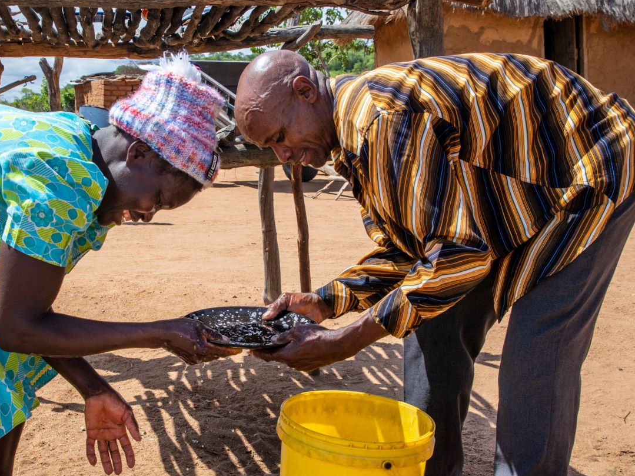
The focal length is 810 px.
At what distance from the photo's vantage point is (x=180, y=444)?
3351mm

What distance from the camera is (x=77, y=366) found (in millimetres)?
1980

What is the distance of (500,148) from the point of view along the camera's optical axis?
81.5 inches

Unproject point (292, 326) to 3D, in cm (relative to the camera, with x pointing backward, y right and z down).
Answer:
(-232, -7, 26)

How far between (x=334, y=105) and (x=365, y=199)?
0.27 metres

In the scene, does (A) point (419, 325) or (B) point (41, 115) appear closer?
(B) point (41, 115)

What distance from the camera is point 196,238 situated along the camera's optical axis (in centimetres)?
824

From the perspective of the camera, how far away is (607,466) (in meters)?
3.38

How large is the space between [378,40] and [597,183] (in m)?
10.5

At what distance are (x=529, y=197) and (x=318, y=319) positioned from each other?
2.31 feet

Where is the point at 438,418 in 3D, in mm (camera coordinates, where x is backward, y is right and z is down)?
(-2723, 391, 599)

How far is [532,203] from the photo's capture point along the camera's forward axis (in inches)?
81.9

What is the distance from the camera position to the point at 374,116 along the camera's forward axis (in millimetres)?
1954

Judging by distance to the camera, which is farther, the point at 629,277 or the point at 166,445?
the point at 629,277

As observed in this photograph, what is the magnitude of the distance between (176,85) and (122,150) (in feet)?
0.66

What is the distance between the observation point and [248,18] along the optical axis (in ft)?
14.8

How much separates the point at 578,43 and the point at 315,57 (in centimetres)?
418

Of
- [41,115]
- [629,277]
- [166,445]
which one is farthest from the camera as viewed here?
[629,277]

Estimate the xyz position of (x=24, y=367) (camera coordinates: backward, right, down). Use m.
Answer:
(-2.01, -0.76, 0.34)

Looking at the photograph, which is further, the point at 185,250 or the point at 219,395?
the point at 185,250

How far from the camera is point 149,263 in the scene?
6697 mm

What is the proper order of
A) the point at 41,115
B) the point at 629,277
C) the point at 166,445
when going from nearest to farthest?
the point at 41,115 → the point at 166,445 → the point at 629,277

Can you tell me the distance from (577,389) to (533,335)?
0.23 metres
